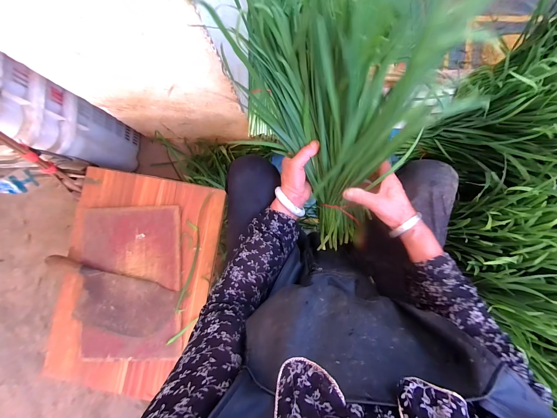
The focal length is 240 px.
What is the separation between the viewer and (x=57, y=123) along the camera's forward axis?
64.4 centimetres

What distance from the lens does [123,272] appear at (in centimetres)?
62.1

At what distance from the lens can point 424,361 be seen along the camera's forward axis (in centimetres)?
25.9

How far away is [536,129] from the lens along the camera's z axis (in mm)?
439

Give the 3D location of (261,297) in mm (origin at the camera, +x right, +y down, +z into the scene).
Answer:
(-29, 152, 414)

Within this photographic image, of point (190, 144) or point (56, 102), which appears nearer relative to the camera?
point (56, 102)

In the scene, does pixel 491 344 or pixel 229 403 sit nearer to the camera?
pixel 229 403

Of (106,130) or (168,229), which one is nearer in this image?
(168,229)

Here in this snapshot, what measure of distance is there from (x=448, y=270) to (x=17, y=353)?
1484mm

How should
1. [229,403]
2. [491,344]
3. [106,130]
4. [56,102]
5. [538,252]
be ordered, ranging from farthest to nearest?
[106,130]
[56,102]
[538,252]
[491,344]
[229,403]

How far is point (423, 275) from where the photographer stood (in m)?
0.362

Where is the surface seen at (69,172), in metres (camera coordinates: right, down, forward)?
(-0.611, -0.106, 0.709)

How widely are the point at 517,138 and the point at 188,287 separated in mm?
785

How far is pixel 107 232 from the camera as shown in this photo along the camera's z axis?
0.640 m

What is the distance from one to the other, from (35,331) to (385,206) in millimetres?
1336

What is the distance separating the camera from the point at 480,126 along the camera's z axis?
54.7 cm

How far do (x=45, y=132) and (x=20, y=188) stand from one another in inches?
6.42

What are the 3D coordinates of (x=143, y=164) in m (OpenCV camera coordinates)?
(-0.565, -0.187, 1.016)

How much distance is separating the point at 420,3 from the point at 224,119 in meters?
0.909

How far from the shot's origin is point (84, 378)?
633 millimetres

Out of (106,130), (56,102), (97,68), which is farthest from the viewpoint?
(106,130)

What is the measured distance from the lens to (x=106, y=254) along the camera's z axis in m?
0.629

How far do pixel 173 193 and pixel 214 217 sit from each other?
0.429 ft
